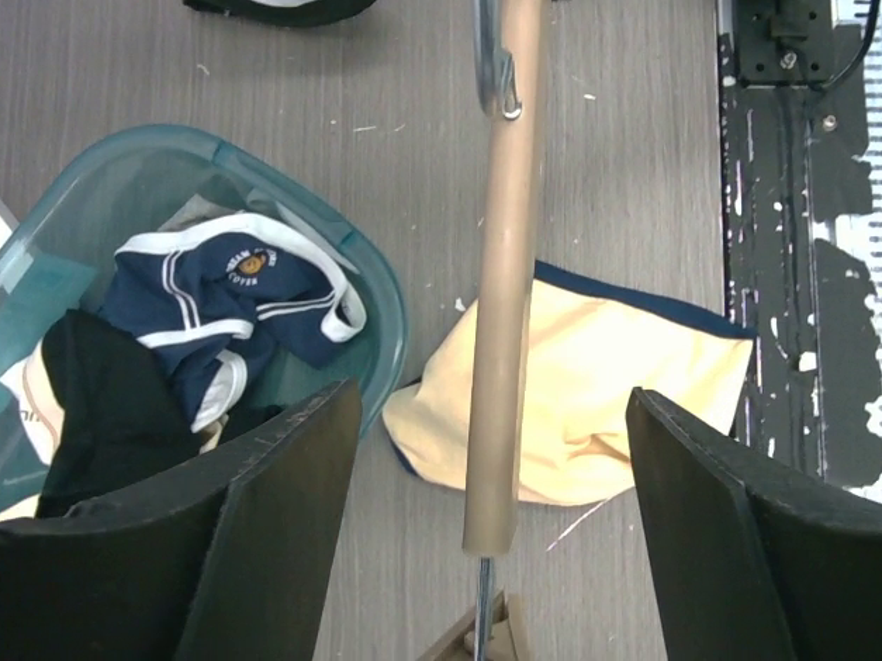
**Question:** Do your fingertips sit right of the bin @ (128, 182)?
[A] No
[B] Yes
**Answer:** B

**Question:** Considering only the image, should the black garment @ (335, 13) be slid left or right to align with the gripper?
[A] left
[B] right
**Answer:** B

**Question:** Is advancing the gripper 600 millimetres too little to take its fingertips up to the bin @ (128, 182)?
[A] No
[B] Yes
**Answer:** A

